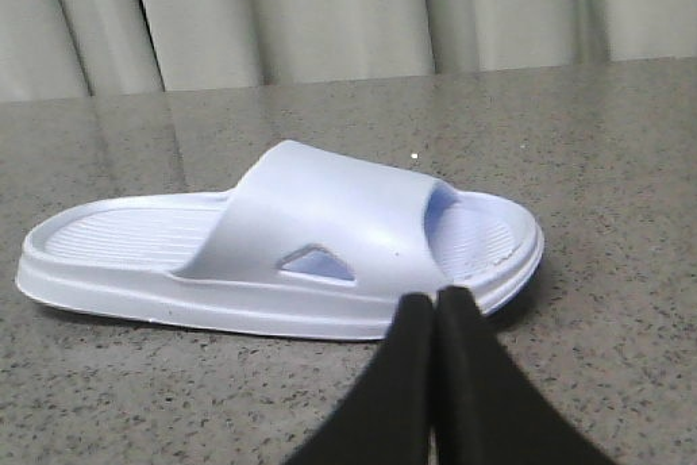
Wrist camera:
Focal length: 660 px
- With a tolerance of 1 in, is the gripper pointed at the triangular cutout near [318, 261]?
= Nope.
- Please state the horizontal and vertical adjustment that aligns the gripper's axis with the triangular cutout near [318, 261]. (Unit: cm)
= 4.6 to the left and 6.0 down
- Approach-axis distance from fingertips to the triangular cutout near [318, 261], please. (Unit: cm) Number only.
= 13.5
